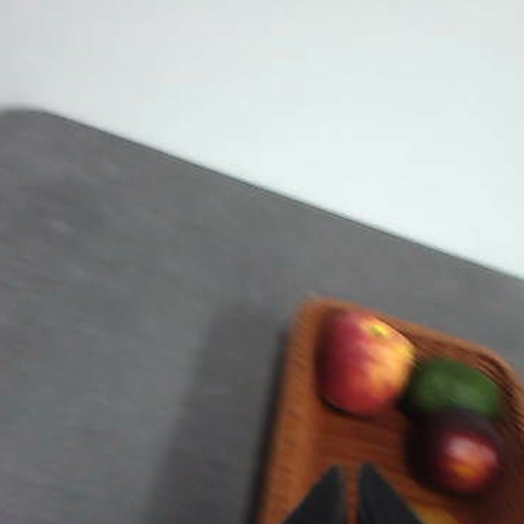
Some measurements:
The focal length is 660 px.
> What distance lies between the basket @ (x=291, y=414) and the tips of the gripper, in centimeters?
29.2cm
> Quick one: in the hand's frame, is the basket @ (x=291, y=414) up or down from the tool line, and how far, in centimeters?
12.5cm down
